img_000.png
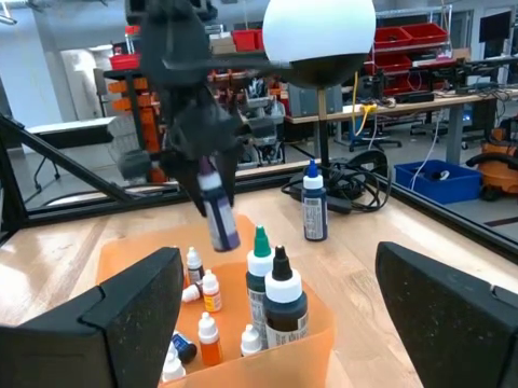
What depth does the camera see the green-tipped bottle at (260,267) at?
27.4 centimeters
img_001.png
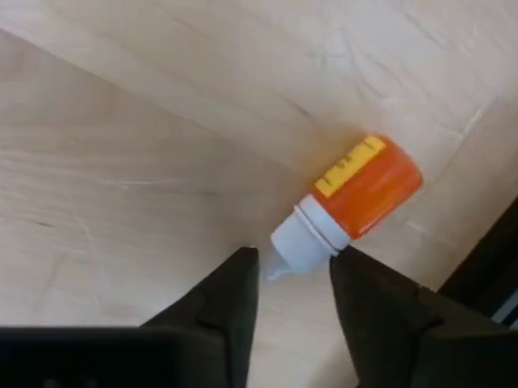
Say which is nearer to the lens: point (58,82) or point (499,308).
point (58,82)
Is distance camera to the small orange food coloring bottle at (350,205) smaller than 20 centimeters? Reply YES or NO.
YES
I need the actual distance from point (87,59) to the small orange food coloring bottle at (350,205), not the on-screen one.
6.3 centimeters
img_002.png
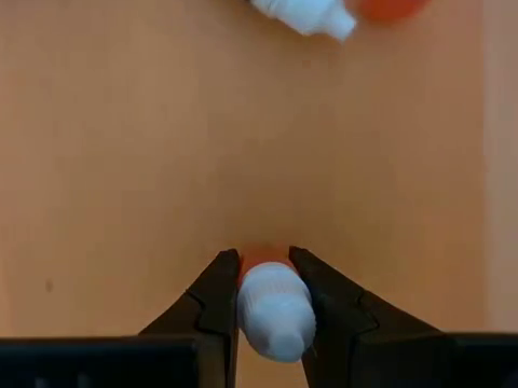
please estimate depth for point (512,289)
11.9 centimeters
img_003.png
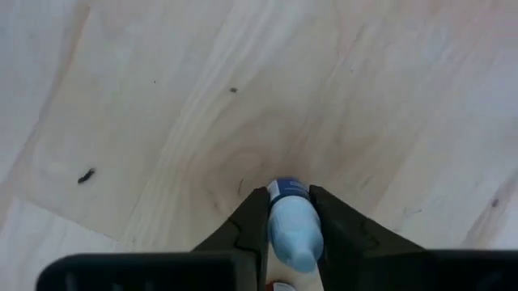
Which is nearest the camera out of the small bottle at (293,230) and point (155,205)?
the small bottle at (293,230)
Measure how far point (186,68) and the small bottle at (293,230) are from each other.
7.3 centimeters
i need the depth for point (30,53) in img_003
9.8 centimeters
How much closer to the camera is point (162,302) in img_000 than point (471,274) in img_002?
3.4 centimeters
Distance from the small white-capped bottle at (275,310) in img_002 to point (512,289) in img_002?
9.2 centimeters
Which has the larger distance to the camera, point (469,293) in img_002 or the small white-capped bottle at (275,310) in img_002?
point (469,293) in img_002
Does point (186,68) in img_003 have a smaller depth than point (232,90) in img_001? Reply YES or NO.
NO
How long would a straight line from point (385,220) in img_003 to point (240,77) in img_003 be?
8.9 centimeters
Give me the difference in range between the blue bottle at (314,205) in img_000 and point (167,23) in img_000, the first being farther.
21.2 centimeters
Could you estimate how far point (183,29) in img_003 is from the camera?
10.0 centimeters
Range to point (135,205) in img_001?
8.0 centimeters
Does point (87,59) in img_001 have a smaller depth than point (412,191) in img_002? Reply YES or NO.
YES
